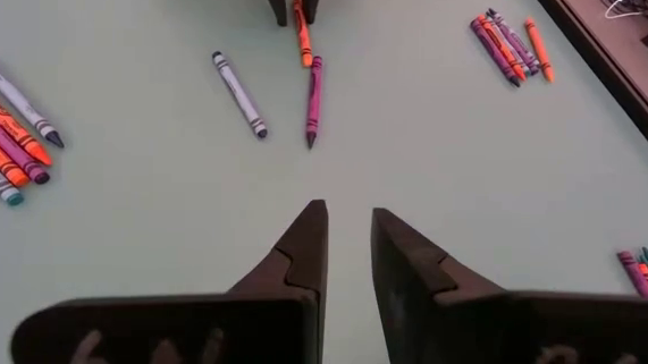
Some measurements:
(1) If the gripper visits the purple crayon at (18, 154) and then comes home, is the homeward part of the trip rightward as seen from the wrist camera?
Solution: yes
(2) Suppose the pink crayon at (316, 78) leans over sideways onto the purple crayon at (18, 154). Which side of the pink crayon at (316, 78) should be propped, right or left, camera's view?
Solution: left
